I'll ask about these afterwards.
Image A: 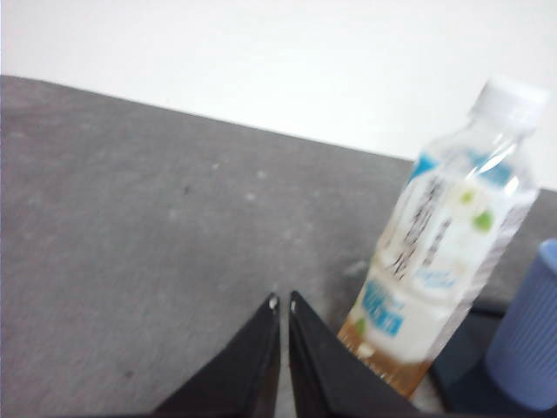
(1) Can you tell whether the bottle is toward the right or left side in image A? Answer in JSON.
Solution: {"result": "right"}
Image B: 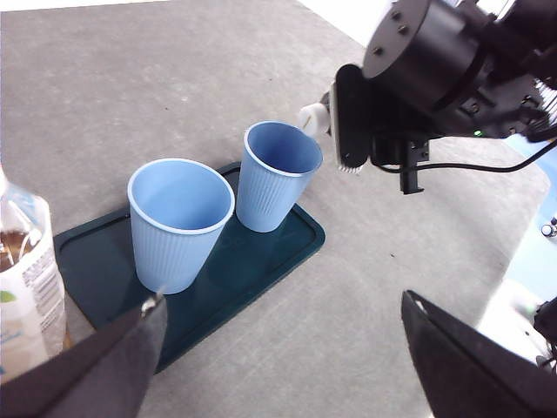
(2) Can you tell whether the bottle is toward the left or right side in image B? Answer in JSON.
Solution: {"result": "left"}
